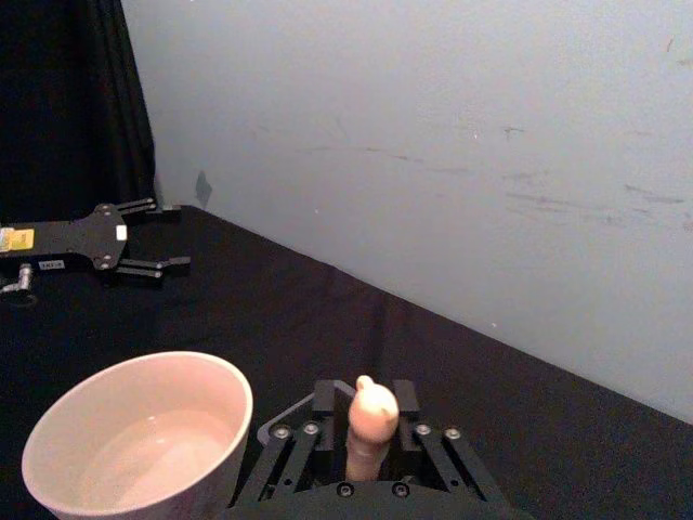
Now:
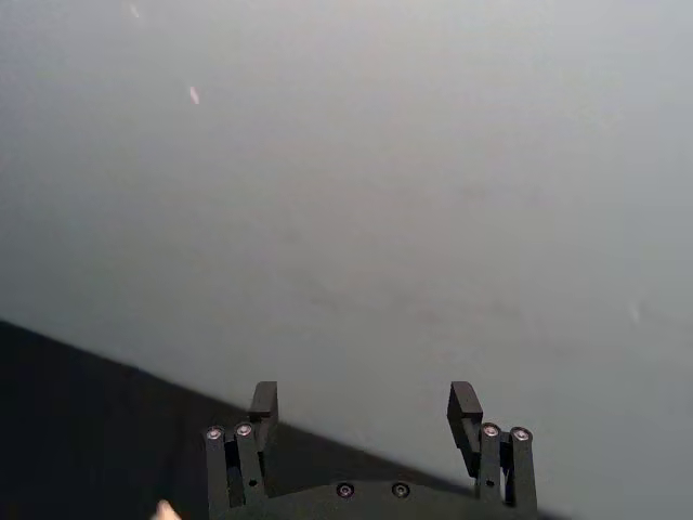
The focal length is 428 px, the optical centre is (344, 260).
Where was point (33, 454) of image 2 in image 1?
[260, 327]
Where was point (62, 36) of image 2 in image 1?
out of view
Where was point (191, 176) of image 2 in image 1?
[399, 68]
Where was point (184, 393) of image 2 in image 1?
[380, 294]
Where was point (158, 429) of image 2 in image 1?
[360, 322]
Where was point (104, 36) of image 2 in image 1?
out of view
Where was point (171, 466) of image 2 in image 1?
[374, 355]
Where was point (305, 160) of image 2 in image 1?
[541, 33]
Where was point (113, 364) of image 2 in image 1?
[314, 262]
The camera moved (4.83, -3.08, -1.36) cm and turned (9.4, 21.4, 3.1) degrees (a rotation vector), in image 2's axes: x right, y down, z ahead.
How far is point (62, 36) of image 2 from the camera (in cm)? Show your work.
Same point in image 1: out of view, so can't triangulate
Estimated depth: about 51.5 cm
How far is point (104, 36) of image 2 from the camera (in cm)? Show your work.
Same point in image 1: out of view, so can't triangulate
Estimated depth: about 48.9 cm
